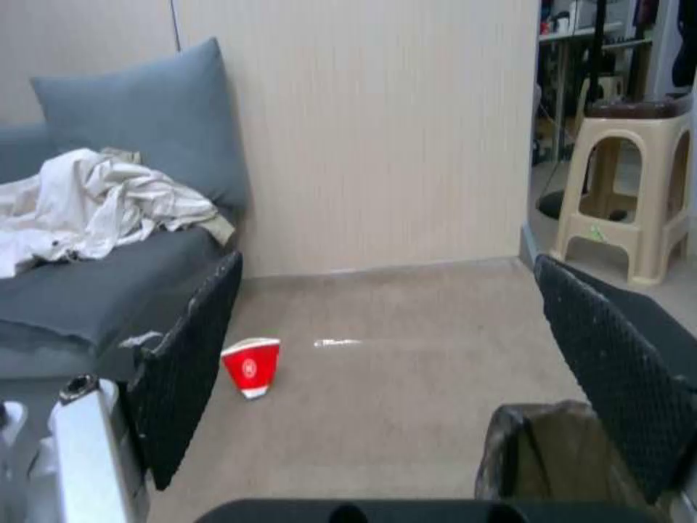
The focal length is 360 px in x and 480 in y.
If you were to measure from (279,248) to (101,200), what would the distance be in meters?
0.618

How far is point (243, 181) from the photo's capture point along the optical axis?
1.332 metres

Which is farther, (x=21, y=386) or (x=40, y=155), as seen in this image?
(x=40, y=155)

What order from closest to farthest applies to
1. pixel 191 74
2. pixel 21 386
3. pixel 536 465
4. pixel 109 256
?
1. pixel 536 465
2. pixel 21 386
3. pixel 109 256
4. pixel 191 74

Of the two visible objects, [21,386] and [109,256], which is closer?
[21,386]

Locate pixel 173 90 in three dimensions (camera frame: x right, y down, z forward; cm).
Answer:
(-57.7, -42.8, 116.1)

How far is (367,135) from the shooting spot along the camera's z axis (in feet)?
4.354

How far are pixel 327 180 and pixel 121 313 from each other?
0.802 meters

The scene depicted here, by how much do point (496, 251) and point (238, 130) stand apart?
3.495 feet

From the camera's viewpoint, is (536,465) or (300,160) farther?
(300,160)

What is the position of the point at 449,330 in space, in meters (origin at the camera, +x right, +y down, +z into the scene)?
(0.302, 0.148, 1.084)

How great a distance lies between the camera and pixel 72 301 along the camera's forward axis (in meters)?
0.748

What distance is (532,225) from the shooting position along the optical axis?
169.0cm

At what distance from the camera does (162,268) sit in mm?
921

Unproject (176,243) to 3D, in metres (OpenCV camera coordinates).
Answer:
(-0.499, -0.046, 1.024)

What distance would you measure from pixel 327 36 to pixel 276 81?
216 mm

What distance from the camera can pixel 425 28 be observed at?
1.229 metres

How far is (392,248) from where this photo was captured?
4.723ft

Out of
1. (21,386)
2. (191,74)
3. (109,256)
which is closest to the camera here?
(21,386)

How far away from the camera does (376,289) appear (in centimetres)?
132.7

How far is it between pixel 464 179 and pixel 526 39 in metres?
0.404

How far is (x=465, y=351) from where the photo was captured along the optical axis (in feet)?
3.281

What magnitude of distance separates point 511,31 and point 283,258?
3.410 ft
